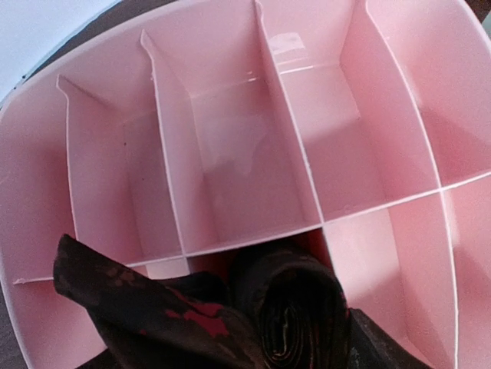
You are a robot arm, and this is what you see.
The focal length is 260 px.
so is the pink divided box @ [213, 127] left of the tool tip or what yep
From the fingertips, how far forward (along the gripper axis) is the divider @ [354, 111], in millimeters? 114
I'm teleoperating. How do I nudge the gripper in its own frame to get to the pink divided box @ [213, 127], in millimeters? left by 30; up by 54; forward by 115
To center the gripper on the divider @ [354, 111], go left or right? right
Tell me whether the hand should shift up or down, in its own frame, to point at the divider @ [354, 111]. up
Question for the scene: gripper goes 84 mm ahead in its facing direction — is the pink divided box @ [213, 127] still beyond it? yep
